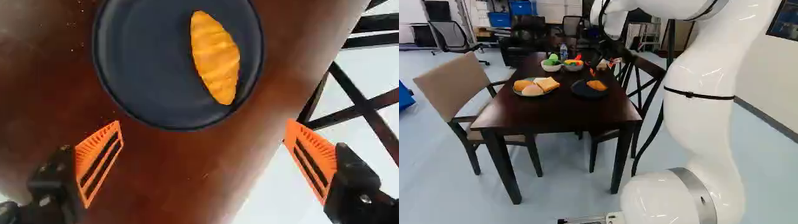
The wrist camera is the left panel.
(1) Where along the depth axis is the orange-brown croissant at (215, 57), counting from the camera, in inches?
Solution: 11.4
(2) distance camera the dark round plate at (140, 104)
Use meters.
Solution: 0.316
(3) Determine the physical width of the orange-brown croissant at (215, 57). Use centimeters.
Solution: 6.9
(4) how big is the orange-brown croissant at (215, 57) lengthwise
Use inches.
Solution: 4.6
